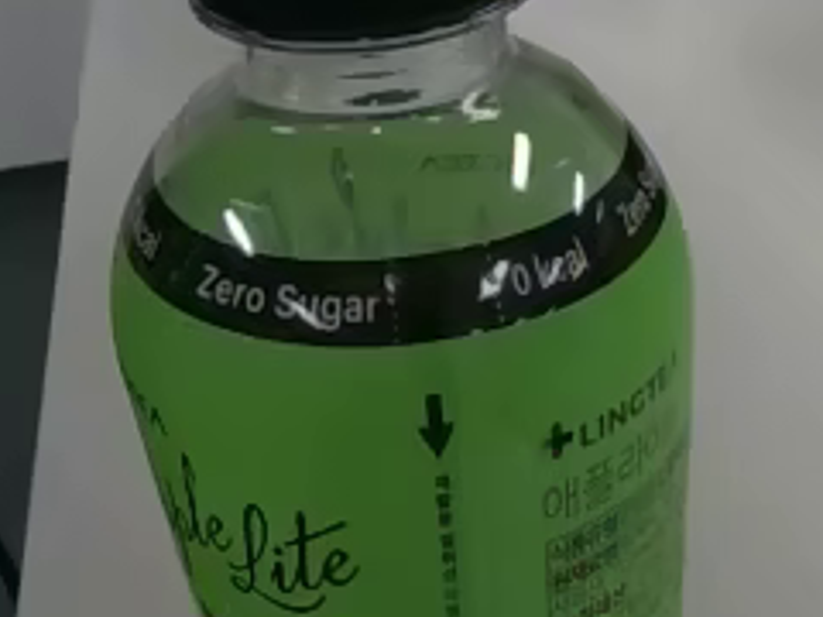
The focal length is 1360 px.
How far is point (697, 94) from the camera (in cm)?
50.6
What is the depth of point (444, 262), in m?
0.12
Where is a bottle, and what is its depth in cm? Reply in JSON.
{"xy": [409, 368], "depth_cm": 12.1}
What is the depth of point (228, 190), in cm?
12.2
